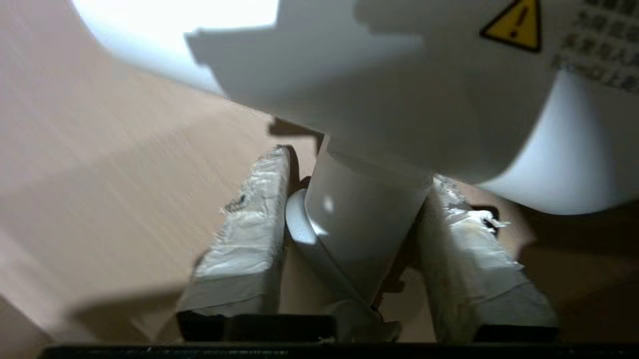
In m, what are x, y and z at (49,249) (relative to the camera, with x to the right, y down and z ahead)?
(-0.122, 0.032, 0.142)

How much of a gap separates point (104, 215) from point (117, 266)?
0.080 ft

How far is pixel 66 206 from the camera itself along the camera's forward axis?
13.9 cm

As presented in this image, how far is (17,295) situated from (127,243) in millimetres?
58

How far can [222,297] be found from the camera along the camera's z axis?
3.06 inches

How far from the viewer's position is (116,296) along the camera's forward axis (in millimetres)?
148

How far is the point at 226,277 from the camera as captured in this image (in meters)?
0.082

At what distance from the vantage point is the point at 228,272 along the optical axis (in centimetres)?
8.3

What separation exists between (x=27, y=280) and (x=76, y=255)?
0.091 ft

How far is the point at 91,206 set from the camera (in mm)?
142

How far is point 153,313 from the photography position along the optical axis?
152 mm

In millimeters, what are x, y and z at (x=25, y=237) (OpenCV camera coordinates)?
(-131, 26, 141)

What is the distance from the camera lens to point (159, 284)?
5.87 inches

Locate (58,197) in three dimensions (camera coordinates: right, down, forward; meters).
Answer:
(-0.114, 0.008, 0.138)

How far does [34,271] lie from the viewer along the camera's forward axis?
0.145m

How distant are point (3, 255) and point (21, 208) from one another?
1.05 inches
